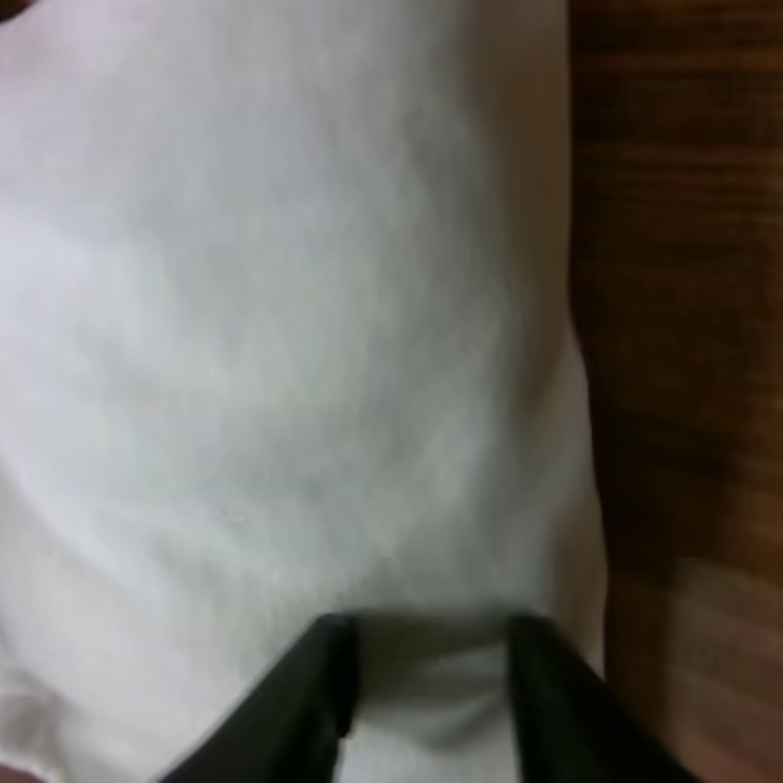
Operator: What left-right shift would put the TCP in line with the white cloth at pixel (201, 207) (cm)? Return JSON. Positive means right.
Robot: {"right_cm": -2.5}
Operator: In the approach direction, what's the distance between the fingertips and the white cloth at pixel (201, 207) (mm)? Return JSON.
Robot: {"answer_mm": 6}
